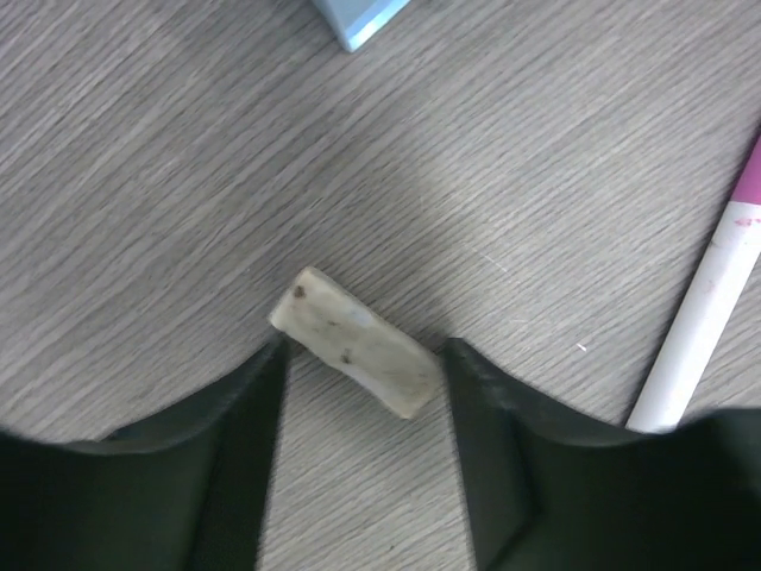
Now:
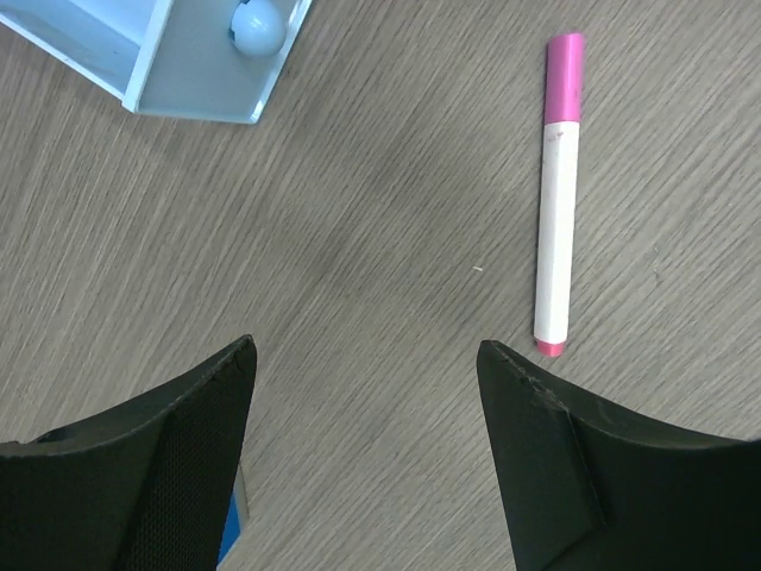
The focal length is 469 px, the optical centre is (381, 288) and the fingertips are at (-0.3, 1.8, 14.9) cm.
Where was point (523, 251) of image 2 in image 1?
[642, 340]
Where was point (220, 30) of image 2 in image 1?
out of view
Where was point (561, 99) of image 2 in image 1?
out of view
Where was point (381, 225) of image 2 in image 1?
[483, 256]
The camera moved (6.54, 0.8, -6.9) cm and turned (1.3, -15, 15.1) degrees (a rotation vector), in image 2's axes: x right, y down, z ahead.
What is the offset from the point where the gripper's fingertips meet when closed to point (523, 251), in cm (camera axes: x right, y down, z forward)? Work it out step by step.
Match in image 1: (642, 340)
Lens distortion: small
With the camera's turn undone = (642, 340) rotated by (-1.3, 15, -15.1) degrees = (842, 259)
Disparity in x = 842 − 523 = 319 px
Pixels from centre = 842 − 381 = 461 px
Depth = (focal length × move right − pixels from centre × move ahead) / disparity = (469 × 6.54 − 461 × (-6.9)) / 319 = (3067.26 − (-3180.9)) / 319 = 6248.16 / 319 = 19.6 cm
Right of the camera = (x − centre x) × depth / focal length = (523 − 381) × 19.6 / 469 = 5.9 cm
Down from the camera = (y − centre y) × depth / focal length = (251 − 288) × 19.6 / 469 = -1.5 cm
Offset = (right, down, depth) − fingertips = (5.9, -1.5, 19.6) − (-0.3, 1.8, 14.9) = (6.2, -3.3, 4.7) cm
If I closed now, would that point be between the fingertips? no
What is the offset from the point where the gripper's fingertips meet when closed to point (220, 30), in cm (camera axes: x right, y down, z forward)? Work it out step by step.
Match in image 1: out of view, so can't triangulate
Estimated depth ≈ 14.9 cm
Right of the camera = (x − centre x) × depth / focal length = (220 − 381) × 14.9 / 469 = -5.1 cm
Down from the camera = (y − centre y) × depth / focal length = (30 − 288) × 14.9 / 469 = -8.2 cm
Offset = (right, down, depth) − fingertips = (-5.1, -8.2, 14.9) − (-0.3, 1.8, 14.9) = (-4.8, -10.0, 0.0) cm
If I closed now, would that point be between the fingertips? no
